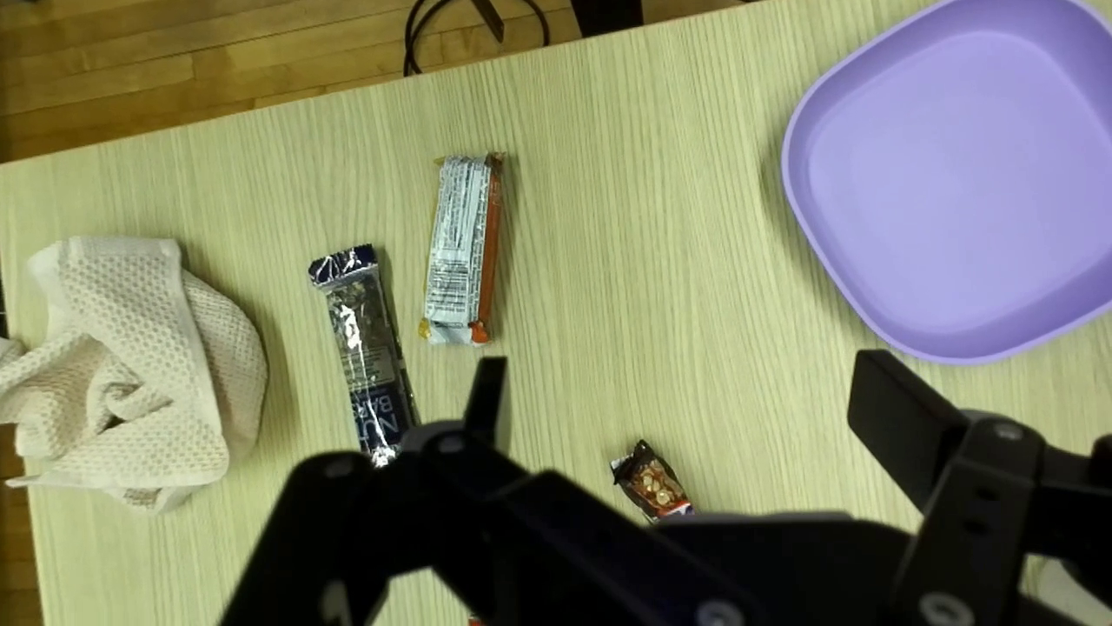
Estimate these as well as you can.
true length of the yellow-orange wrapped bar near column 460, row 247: 4.6 inches
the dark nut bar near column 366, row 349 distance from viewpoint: 16.0 inches
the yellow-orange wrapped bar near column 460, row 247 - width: 1.6 inches
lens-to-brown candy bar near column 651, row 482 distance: 15.0 inches
